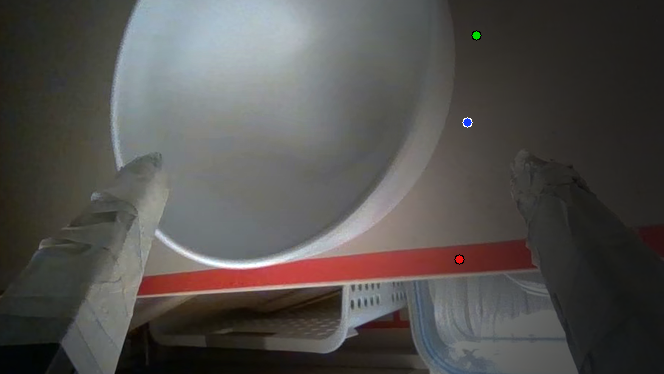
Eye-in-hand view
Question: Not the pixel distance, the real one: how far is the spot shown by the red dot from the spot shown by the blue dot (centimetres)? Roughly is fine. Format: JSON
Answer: {"answer_cm": 5}

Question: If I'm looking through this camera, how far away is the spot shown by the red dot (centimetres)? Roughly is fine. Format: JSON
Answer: {"answer_cm": 16}

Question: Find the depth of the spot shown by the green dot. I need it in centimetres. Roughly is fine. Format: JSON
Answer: {"answer_cm": 17}

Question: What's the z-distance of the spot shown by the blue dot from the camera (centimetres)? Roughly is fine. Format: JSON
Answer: {"answer_cm": 17}

